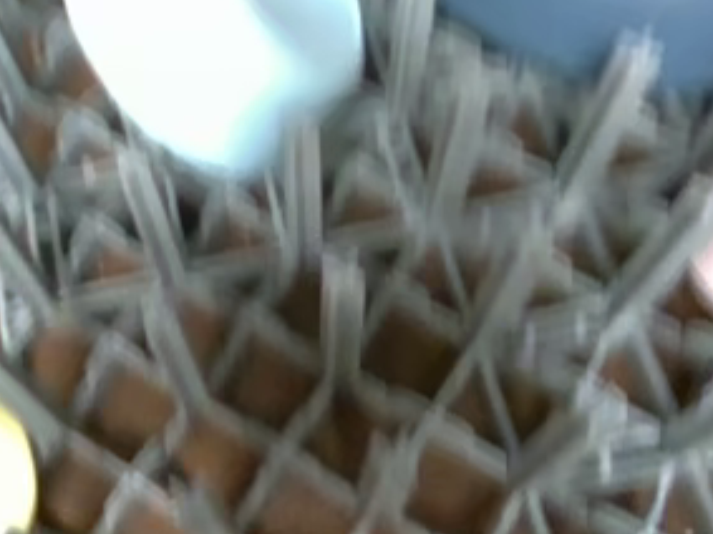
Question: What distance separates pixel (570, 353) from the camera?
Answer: 30.7 centimetres

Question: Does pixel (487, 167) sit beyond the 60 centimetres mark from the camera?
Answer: no

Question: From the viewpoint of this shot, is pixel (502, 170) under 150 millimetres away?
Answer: no

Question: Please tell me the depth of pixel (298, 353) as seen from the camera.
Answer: 30.5 centimetres

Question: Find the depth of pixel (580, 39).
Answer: 30.0 centimetres

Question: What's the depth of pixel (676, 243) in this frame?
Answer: 25.9 centimetres

